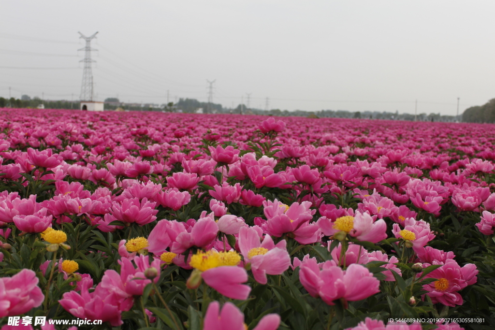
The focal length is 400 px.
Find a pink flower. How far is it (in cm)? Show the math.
Position in the image: (337, 281)
Edges: (299, 275), (377, 287)
Size in the image = sqrt((377 - 299)^2 + (287 - 275)^2) = 79 px
Actual size ≈ 11.4 cm
Distance from the camera = focal length * actual size / size in the image = 400 * 11.4 / 79 = 57.7 cm
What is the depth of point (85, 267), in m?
0.908
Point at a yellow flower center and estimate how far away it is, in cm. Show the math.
Position in the image: (205, 260)
Edges: (189, 263), (220, 258)
Size in the image = sqrt((220 - 189)^2 + (263 - 258)^2) = 31 px
Actual size ≈ 4.2 cm
Distance from the camera = focal length * actual size / size in the image = 400 * 4.2 / 31 = 54.2 cm
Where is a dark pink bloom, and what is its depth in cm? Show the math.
Position in the image: (225, 154)
Edges: (210, 152), (239, 156)
Size in the image = sqrt((239 - 210)^2 + (156 - 152)^2) = 29 px
Actual size ≈ 10.3 cm
Distance from the camera = focal length * actual size / size in the image = 400 * 10.3 / 29 = 142.1 cm
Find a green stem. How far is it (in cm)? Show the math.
Position in the image: (49, 281)
Edges: (44, 310), (55, 251)
Size in the image = sqrt((55 - 44)^2 + (310 - 251)^2) = 60 px
Actual size ≈ 10.3 cm
Distance from the camera = focal length * actual size / size in the image = 400 * 10.3 / 60 = 68.7 cm
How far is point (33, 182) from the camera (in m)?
1.498
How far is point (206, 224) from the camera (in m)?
0.681
